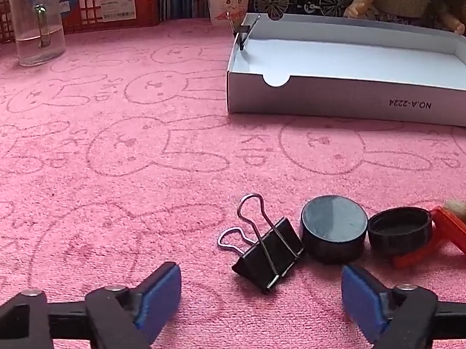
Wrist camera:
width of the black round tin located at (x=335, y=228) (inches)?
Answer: 1.2 in
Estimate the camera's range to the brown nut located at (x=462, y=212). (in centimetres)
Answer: 19.0 cm
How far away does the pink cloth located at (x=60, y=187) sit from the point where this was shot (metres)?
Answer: 0.221 m
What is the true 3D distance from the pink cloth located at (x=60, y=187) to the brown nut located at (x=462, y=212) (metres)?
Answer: 0.241 m
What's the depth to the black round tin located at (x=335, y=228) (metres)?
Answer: 0.177 m
